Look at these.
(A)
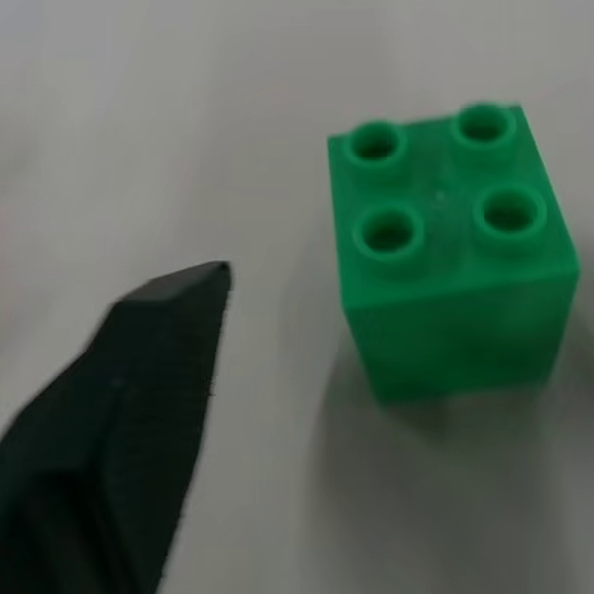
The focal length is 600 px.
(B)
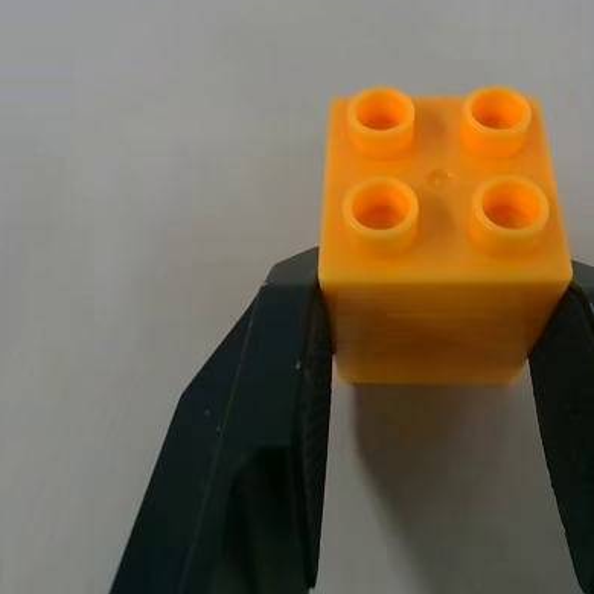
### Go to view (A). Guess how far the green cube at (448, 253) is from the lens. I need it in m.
Depth: 0.084 meters.

